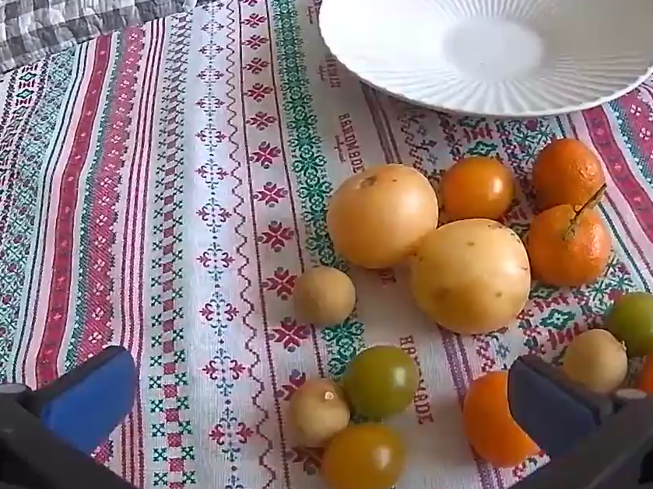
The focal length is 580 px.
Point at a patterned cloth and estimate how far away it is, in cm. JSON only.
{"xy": [138, 186], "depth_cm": 32.5}
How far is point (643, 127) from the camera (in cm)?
28.9
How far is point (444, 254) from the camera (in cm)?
23.3
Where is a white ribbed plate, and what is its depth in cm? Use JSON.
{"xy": [479, 22], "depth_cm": 36.7}
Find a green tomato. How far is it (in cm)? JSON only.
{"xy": [380, 379], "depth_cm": 21.7}
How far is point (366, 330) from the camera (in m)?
0.254
